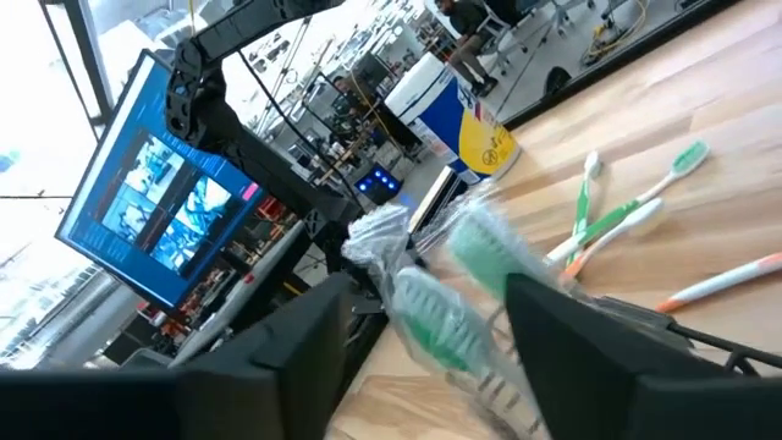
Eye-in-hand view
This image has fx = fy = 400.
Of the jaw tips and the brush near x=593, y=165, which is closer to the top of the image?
the brush near x=593, y=165
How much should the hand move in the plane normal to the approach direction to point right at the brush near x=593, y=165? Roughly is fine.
21 cm to the right / 4 cm down
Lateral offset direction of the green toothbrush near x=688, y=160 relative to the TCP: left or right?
right
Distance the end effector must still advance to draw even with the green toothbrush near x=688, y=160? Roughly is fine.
about 22 cm
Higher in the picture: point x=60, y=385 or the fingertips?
the fingertips
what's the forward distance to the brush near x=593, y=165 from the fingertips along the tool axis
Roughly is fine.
about 32 cm
